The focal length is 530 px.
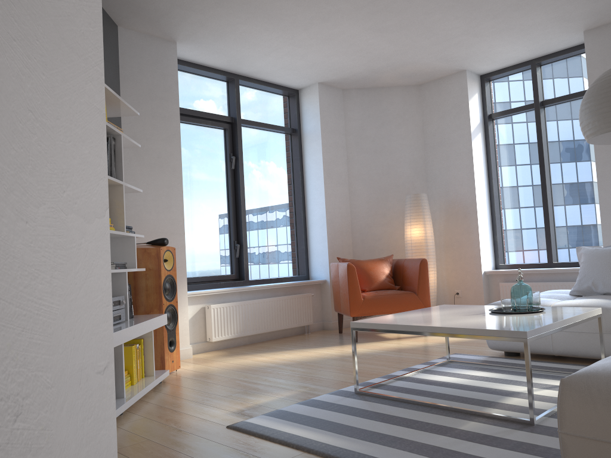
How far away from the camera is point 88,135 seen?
1.21 ft

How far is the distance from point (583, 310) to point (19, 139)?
3407 mm

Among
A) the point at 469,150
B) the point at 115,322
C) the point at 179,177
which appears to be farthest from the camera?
the point at 469,150

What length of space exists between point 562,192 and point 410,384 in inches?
145

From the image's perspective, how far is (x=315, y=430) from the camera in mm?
2552

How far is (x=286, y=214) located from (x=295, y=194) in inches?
12.4

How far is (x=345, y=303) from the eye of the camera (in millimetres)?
5327

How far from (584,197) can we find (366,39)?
2.94m

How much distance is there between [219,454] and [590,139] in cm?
273

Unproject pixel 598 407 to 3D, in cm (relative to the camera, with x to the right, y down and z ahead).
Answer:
(90, 55, 163)

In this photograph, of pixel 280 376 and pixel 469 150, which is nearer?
pixel 280 376

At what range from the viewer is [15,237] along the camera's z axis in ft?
0.89

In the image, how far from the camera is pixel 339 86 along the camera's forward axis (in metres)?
6.64

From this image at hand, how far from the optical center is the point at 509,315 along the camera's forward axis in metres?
3.10

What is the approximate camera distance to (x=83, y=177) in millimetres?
357

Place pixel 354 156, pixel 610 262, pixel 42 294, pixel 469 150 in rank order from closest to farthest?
1. pixel 42 294
2. pixel 610 262
3. pixel 469 150
4. pixel 354 156

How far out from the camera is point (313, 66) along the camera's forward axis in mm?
5914

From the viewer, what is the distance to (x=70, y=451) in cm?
32

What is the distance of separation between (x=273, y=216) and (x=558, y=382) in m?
3.87

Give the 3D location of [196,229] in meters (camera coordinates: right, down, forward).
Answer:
(-1.16, 0.01, 5.61)

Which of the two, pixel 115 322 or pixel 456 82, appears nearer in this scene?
pixel 115 322

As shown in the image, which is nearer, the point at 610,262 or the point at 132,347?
the point at 132,347

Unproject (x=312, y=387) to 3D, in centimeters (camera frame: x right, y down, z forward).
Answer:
(5, 105, 349)
